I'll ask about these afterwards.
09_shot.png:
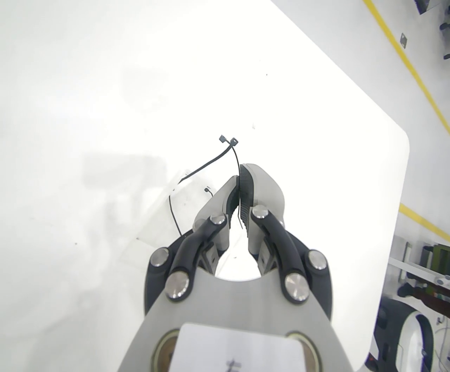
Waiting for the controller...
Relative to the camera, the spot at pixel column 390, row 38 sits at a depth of 152.7 cm.
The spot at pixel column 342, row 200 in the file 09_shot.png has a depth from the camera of 32.0 cm.
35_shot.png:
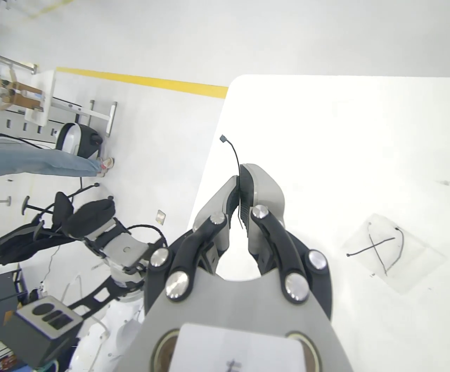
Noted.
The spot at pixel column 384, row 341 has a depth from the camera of 29.1 cm.
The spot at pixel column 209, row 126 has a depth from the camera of 139.8 cm.
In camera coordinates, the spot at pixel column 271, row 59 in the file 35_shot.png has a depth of 116.3 cm.
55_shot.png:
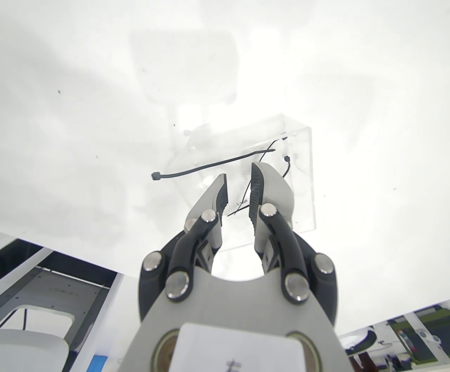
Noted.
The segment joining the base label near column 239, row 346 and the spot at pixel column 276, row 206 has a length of 5.7 cm.
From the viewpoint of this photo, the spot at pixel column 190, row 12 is 9.5 cm away.
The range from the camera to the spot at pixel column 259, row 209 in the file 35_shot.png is 8.7 cm.
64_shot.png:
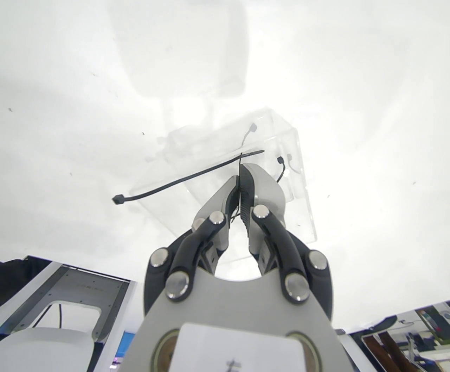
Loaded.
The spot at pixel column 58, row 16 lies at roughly 7.7 cm from the camera.
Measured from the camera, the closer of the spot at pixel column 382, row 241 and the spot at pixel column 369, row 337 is the spot at pixel column 382, row 241.
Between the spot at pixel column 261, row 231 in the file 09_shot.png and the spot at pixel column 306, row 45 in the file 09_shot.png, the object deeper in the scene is the spot at pixel column 306, row 45 in the file 09_shot.png.
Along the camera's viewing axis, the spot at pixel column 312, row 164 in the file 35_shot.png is 36.9 cm out.
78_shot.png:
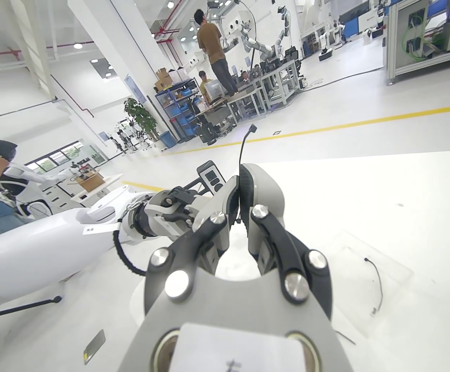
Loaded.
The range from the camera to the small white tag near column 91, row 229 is 21.1 cm.
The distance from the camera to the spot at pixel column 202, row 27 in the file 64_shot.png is 8.1 cm.
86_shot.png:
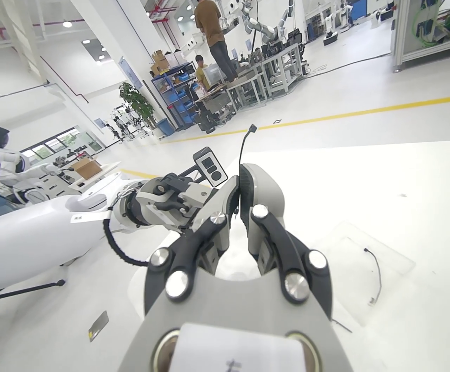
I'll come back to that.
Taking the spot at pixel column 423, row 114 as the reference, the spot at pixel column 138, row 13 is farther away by 275.0 cm.
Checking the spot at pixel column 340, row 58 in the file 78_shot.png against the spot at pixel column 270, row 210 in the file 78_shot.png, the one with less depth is the spot at pixel column 270, row 210 in the file 78_shot.png.
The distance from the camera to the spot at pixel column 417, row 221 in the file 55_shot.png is 20.1 cm.
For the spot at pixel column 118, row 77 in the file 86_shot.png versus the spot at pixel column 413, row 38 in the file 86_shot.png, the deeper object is the spot at pixel column 118, row 77 in the file 86_shot.png.
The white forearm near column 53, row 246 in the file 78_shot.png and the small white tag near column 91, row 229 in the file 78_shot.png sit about 5.9 cm from each other.
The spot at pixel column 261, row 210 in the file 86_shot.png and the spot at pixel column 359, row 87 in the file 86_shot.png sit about 313.5 cm from each other.
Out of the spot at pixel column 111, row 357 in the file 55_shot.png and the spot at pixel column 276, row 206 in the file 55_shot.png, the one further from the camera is the spot at pixel column 111, row 357 in the file 55_shot.png.
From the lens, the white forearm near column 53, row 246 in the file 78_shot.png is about 21.4 cm away.
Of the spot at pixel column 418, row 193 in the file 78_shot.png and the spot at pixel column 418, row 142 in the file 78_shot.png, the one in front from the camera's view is the spot at pixel column 418, row 193 in the file 78_shot.png.
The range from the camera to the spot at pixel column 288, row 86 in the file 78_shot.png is 399.1 cm.
